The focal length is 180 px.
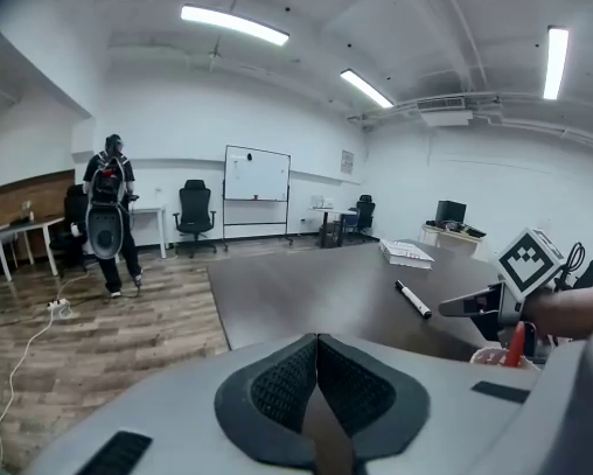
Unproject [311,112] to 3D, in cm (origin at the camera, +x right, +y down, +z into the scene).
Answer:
(26.8, -277.6, 347.9)

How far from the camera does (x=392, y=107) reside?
3.003 metres

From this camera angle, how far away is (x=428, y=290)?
1.262 ft

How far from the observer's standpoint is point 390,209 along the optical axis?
161.35 inches

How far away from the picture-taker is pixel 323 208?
3.494 meters

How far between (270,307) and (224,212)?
10.293ft

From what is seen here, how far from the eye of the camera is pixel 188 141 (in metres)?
2.534

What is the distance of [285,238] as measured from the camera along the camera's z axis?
3.850 m

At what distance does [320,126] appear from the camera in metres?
3.681

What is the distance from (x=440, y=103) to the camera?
6.763 ft

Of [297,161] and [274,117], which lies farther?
[297,161]

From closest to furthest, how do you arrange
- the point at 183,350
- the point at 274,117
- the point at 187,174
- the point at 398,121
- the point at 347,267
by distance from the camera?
1. the point at 347,267
2. the point at 183,350
3. the point at 187,174
4. the point at 274,117
5. the point at 398,121

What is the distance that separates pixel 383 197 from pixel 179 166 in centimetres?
451.4

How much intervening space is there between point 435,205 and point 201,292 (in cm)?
440.0

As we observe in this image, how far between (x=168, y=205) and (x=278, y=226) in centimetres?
210.7

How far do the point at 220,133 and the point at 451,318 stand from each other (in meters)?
3.575

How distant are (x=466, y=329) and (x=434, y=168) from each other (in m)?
4.239

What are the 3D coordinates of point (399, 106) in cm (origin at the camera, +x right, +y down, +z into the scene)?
(207.2, -279.6, 287.0)

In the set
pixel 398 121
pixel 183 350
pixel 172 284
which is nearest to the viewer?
pixel 183 350

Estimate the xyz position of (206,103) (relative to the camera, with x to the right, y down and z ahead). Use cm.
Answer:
(-156.8, -227.5, 248.1)

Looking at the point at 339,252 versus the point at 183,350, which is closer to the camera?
the point at 339,252

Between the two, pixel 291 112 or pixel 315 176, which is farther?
pixel 315 176

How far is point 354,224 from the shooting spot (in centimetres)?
398.6
